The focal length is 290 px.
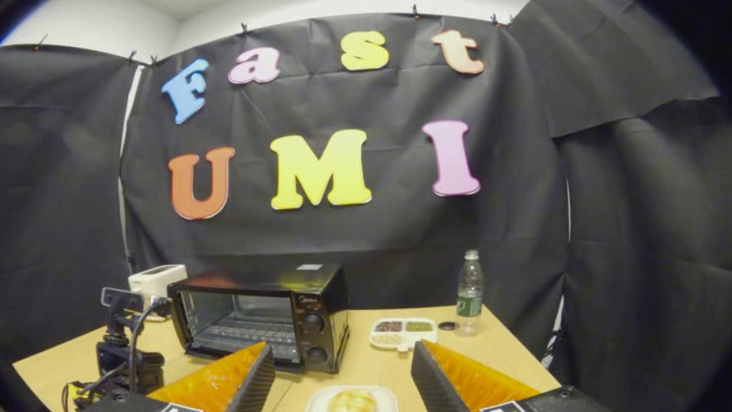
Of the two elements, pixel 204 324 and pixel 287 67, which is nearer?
pixel 204 324

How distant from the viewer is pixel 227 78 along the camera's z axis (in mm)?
971

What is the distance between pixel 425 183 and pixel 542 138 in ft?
1.827

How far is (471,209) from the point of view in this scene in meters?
0.911

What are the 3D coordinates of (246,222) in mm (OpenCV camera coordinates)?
(-435, 61, 938)

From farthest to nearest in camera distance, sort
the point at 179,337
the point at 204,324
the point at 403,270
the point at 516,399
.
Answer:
the point at 403,270
the point at 204,324
the point at 179,337
the point at 516,399

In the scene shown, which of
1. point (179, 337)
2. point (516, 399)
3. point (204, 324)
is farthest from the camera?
point (204, 324)

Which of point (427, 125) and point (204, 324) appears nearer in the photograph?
point (204, 324)

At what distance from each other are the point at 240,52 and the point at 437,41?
87.0 centimetres

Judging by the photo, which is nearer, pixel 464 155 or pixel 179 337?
pixel 179 337

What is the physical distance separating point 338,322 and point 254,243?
1.871 ft

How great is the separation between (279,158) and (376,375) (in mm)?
852

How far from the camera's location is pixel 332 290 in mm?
505

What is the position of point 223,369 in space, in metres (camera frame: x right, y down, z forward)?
(-0.066, 0.086, 0.095)

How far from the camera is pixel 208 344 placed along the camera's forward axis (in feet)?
1.446

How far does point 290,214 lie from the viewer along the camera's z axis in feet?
3.101

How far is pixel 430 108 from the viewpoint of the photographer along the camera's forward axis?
3.143 ft

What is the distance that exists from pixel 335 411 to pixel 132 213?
123.8cm

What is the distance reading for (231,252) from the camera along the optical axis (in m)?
0.927

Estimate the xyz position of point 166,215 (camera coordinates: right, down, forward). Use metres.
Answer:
(-0.819, 0.018, 0.927)

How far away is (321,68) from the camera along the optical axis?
986 millimetres

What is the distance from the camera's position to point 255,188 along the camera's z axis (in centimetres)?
94.7

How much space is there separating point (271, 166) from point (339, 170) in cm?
25.0
